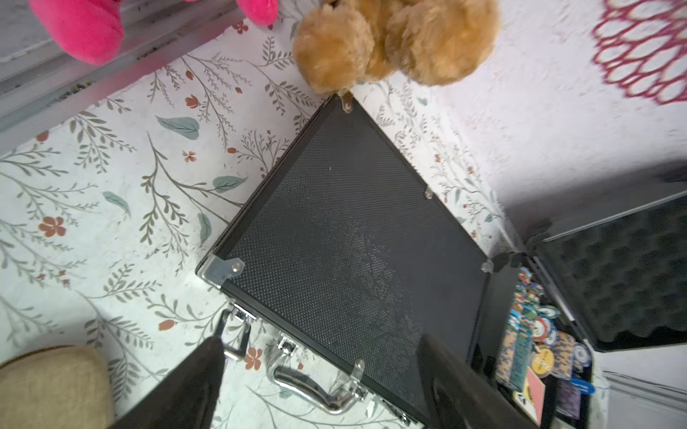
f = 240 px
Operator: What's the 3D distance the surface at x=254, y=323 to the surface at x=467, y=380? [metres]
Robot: 0.200
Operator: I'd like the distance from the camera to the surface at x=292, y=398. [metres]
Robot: 0.230
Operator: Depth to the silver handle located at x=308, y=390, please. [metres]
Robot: 0.233
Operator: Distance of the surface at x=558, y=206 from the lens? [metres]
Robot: 0.442
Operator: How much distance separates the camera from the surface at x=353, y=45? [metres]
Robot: 0.202
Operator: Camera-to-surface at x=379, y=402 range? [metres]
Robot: 0.271
